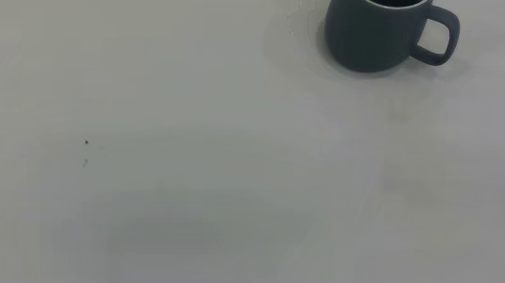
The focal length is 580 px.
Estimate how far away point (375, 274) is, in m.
0.49
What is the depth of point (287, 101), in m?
0.57
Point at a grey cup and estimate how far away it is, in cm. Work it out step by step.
Pixel: (383, 24)
Opposite edges: (324, 25), (460, 25)
Span in pixels = 460 - 324 = 136 px
Physical span ≈ 12.5 cm
Distance = focal length · physical span / span in pixels = 580 · 12.5 / 136 = 53.3 cm
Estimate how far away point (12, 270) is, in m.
0.49
